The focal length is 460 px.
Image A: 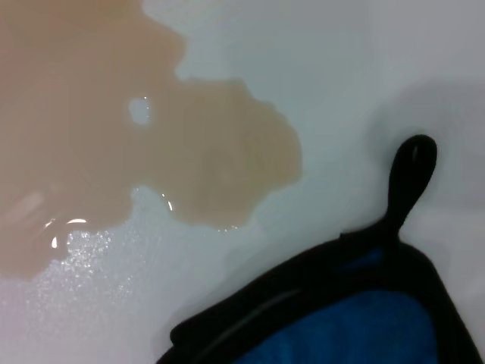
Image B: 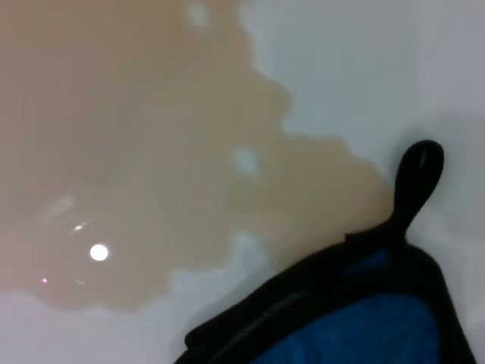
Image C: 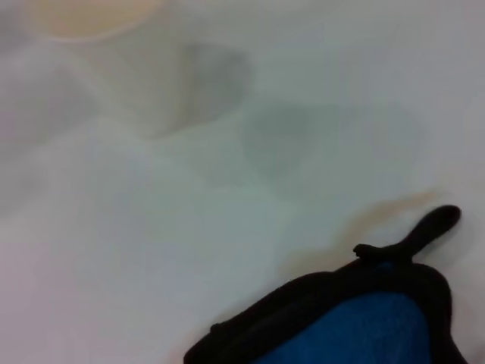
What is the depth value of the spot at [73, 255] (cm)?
Roughly 24.2 centimetres.
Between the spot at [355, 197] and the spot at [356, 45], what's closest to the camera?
The spot at [355, 197].
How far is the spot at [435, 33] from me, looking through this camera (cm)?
Roughly 28.9 centimetres.
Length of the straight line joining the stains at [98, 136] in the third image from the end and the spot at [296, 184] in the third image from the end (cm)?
Roughly 8.6 centimetres.
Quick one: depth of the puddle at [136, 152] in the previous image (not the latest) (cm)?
Roughly 20.4 centimetres.
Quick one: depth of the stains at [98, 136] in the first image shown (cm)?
Roughly 19.4 centimetres.
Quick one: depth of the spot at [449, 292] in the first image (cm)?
Roughly 20.0 centimetres.
